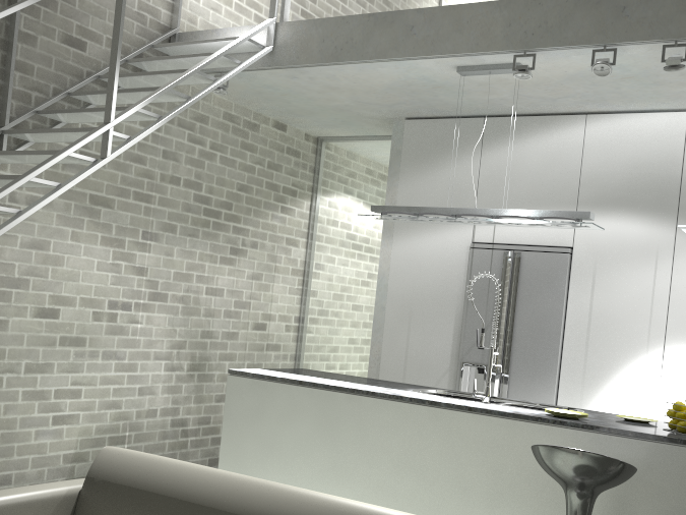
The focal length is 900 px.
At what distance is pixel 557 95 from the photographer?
245 inches

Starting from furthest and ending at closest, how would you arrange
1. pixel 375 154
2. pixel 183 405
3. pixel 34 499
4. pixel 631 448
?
pixel 375 154, pixel 183 405, pixel 631 448, pixel 34 499

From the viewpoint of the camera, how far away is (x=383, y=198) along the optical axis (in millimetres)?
8062

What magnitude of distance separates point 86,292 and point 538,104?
340 centimetres

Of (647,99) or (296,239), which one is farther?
(296,239)

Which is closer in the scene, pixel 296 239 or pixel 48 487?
pixel 48 487

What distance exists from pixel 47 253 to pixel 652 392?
13.5ft

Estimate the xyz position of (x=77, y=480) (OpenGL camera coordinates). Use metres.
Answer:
(-1.17, -0.99, -3.88)

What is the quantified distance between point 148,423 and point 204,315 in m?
1.00

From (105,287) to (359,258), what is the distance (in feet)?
8.77

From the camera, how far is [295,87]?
664cm

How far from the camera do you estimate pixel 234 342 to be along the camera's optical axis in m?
7.49

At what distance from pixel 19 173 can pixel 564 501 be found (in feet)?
12.0

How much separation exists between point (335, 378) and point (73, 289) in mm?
1831

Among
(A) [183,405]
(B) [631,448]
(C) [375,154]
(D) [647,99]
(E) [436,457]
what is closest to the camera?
(B) [631,448]

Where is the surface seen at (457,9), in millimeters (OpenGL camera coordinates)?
(679, 1470, -5517)

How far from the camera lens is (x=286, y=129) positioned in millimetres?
7992

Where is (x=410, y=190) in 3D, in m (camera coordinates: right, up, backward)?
(0.53, 0.52, -7.22)

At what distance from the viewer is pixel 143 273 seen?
647cm

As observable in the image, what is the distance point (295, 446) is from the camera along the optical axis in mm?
5290

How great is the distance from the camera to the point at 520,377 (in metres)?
6.59

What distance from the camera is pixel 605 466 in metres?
3.85
